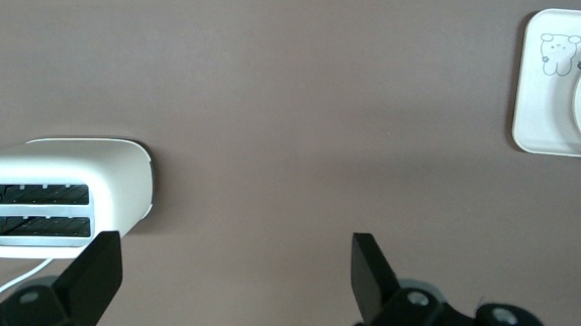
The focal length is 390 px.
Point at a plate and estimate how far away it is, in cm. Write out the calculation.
Location: (548, 99)
Edges: (547, 10), (547, 153)
Size in the image = 153 - 10 = 143 px
True size ≈ 22.3 cm
Depth = focal length · true size / size in the image = 390 · 22.3 / 143 = 60.8 cm
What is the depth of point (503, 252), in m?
0.62
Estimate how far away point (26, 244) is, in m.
0.47
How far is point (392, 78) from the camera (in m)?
0.61
